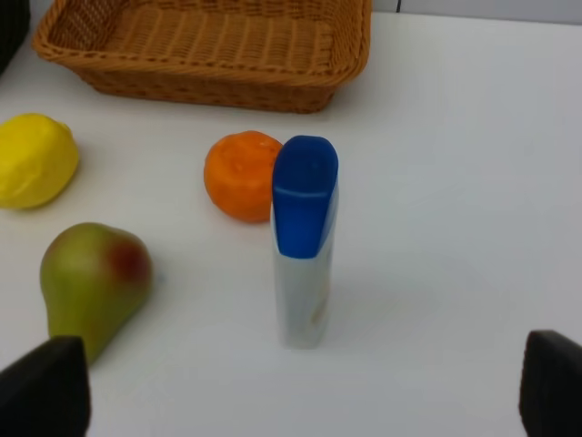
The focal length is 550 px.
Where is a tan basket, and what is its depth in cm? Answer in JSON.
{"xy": [271, 55], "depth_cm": 55.8}
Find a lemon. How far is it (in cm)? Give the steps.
Position in the image: (39, 152)
Endpoints: (39, 115), (39, 205)
Apparent size = 205 - 115 = 90 px
Actual size ≈ 7.2 cm
Depth = focal length · actual size / apparent size = 550 · 7.2 / 90 = 44.0 cm
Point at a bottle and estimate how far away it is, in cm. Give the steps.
Position in the image: (304, 211)
Endpoints: (273, 241), (332, 243)
Apparent size = √((332 - 273)² + (243 - 241)²) = 59 px
Actual size ≈ 3.1 cm
Depth = focal length · actual size / apparent size = 550 · 3.1 / 59 = 28.9 cm
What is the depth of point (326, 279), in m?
0.311
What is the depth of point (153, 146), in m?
0.504
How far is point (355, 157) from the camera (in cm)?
49.4
